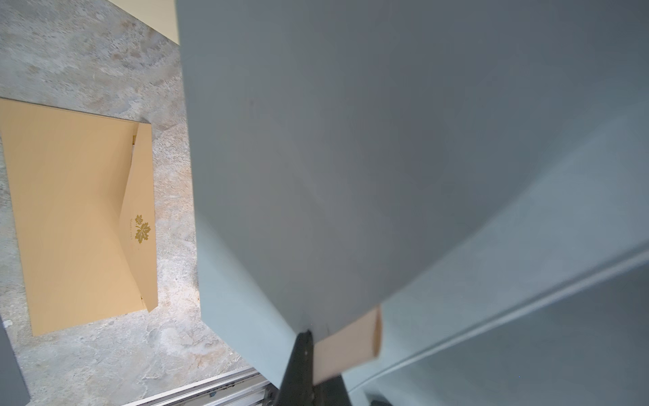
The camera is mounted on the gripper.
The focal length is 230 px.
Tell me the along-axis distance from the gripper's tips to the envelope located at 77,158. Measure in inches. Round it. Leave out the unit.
7
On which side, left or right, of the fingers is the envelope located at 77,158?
left
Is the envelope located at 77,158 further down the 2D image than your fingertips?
no
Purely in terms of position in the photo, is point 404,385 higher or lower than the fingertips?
lower
